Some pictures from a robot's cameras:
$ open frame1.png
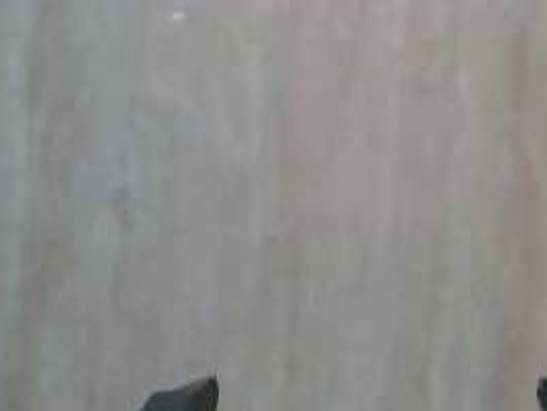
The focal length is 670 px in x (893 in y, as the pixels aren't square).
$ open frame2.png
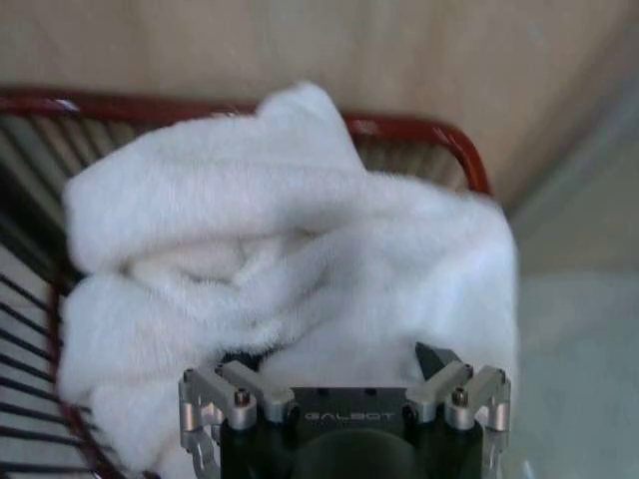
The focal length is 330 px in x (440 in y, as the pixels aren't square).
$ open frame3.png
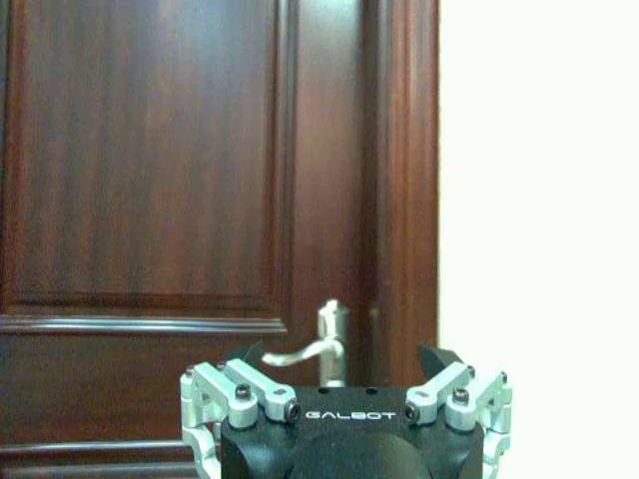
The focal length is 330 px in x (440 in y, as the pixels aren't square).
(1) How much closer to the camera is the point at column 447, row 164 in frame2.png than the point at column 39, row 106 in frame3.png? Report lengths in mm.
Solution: 189 mm
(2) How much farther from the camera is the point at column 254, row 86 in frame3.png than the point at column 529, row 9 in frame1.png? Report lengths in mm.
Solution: 79 mm
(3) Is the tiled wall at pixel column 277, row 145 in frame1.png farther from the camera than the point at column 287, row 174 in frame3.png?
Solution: no
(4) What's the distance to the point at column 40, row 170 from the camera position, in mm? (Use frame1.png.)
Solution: around 440 mm
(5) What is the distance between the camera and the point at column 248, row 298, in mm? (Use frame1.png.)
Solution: around 428 mm
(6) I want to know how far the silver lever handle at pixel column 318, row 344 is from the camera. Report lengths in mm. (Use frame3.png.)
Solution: around 457 mm
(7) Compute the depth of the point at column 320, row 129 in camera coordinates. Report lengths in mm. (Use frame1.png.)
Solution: around 426 mm
